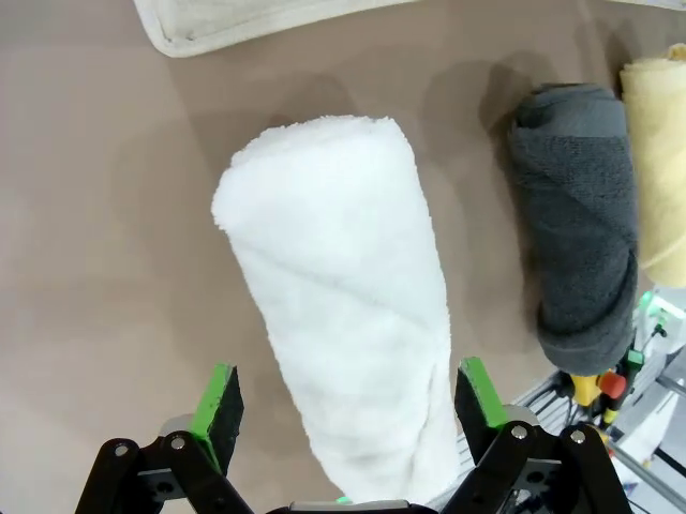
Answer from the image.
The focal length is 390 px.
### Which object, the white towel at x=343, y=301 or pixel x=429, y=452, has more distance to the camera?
That's pixel x=429, y=452.

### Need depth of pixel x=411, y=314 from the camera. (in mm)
159 millimetres.

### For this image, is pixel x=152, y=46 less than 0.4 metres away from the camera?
Yes

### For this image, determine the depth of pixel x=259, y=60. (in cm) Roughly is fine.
That's 17 centimetres.

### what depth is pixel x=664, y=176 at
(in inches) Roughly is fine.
Estimated at 9 inches.

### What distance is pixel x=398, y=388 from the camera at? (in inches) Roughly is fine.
The camera is 7 inches from pixel x=398, y=388.

